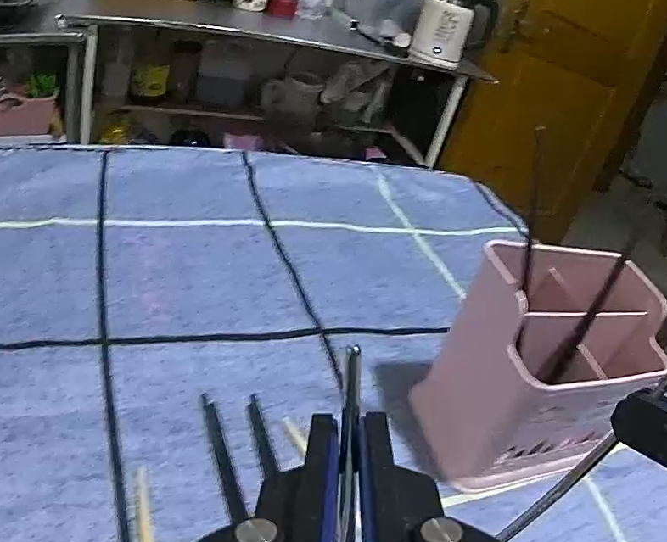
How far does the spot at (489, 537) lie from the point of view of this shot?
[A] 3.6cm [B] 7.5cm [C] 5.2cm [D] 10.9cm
[B] 7.5cm
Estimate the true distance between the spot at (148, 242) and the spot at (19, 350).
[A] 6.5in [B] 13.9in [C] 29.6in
[A] 6.5in
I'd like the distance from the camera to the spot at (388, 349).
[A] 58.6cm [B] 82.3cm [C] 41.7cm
[C] 41.7cm
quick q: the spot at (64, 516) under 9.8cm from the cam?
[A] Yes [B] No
[B] No
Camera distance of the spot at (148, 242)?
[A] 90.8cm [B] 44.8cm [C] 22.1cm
[B] 44.8cm
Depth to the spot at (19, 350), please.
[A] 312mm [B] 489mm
[A] 312mm
